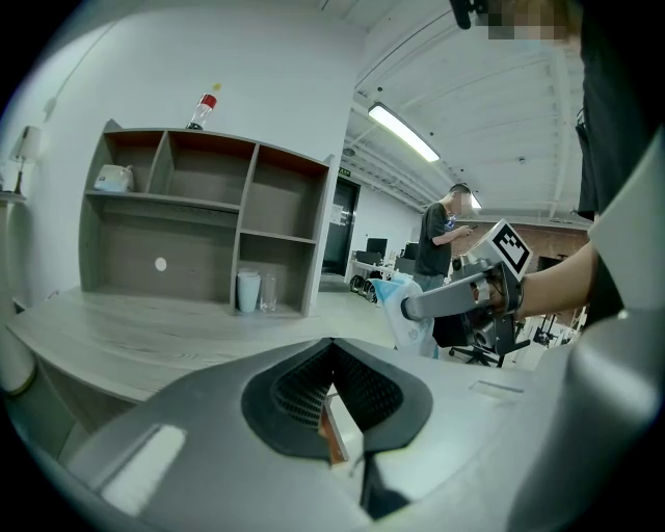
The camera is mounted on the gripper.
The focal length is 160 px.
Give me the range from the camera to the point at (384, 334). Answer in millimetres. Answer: around 1902 millimeters
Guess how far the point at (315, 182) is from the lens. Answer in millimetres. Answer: around 602 millimeters
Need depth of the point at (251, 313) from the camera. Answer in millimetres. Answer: around 497 millimeters
